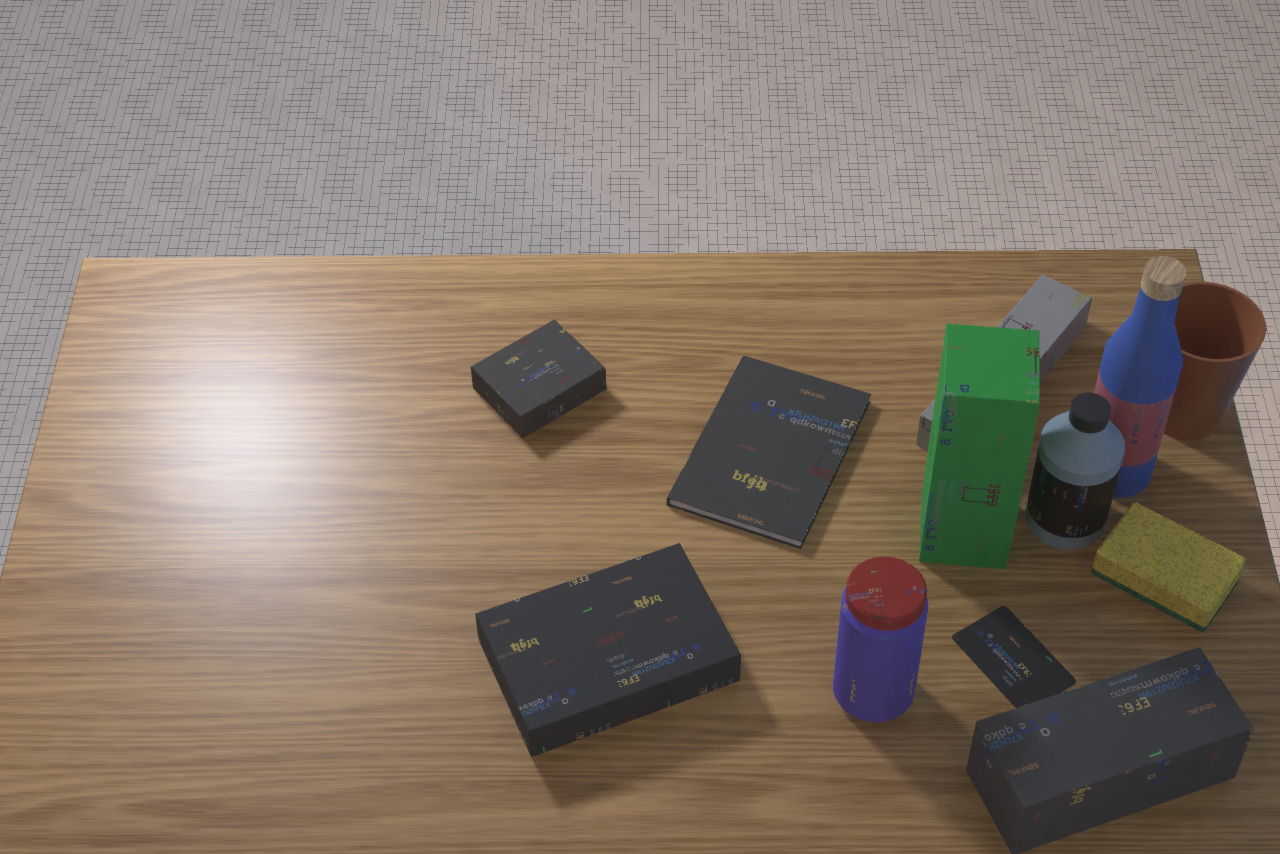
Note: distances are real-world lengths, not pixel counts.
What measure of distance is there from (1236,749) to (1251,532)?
243 millimetres

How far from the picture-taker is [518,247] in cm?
305.1

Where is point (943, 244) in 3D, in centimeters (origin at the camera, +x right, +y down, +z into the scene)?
(45.4, -27.3, 304.2)

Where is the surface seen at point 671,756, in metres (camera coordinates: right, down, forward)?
(0.023, 0.244, 1.503)

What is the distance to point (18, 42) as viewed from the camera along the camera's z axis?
338.7cm

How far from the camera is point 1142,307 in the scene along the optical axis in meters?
1.519

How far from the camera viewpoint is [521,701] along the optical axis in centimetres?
149.4

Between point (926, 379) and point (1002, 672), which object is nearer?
point (1002, 672)

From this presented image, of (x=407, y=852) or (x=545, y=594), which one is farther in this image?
(x=545, y=594)

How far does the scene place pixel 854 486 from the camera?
1.668 metres

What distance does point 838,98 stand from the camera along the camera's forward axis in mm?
3263

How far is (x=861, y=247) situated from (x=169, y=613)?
165.9 centimetres

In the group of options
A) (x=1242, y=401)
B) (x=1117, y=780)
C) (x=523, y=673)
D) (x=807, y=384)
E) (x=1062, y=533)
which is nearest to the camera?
(x=1117, y=780)

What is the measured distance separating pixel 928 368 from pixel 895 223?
4.439 feet

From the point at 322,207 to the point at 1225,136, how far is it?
1.412 metres

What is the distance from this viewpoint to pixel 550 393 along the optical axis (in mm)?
1701

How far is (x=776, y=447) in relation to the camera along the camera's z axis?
1683mm

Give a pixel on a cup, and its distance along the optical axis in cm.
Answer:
(1211, 335), 168.8 cm
